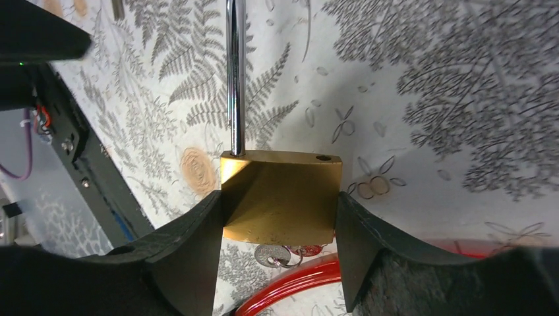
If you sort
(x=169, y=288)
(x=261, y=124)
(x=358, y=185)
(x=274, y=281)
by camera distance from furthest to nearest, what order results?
(x=274, y=281)
(x=261, y=124)
(x=358, y=185)
(x=169, y=288)

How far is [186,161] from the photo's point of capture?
220mm

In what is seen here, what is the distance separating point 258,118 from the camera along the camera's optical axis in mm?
166

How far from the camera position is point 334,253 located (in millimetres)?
166

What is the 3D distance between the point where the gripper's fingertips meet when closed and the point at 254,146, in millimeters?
40

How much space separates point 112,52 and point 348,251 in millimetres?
237

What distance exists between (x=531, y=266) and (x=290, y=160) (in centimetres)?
10.5

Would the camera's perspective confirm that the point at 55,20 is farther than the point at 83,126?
No

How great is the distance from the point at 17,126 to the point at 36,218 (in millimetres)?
226

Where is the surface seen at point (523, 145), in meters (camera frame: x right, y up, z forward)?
(0.087, 0.006, 0.101)

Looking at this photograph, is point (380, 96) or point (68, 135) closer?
point (380, 96)

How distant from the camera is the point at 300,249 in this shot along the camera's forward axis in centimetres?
17.6

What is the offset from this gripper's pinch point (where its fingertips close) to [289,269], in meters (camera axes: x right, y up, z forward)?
(0.005, -0.055, 0.043)

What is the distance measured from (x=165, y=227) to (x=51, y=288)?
0.185 feet

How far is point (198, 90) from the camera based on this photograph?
187 millimetres

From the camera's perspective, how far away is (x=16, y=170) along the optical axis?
533 mm

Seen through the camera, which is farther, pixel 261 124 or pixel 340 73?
pixel 261 124

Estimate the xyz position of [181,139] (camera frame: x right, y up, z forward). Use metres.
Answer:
(-0.076, 0.016, 0.214)

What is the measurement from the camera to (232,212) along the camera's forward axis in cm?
14.0

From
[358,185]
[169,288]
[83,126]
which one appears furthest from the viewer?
[83,126]

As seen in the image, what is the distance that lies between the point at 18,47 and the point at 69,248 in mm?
515

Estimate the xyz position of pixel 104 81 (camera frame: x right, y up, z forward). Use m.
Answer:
(-0.158, 0.071, 0.251)

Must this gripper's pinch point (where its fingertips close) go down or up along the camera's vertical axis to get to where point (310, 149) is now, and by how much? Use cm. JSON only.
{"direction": "up", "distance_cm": 2.5}

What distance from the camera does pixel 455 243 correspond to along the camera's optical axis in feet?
0.41

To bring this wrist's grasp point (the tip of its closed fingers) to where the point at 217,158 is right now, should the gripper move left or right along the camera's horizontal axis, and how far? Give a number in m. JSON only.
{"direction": "left", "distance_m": 0.044}

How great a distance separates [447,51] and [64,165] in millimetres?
430

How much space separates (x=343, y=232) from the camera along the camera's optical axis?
120 millimetres
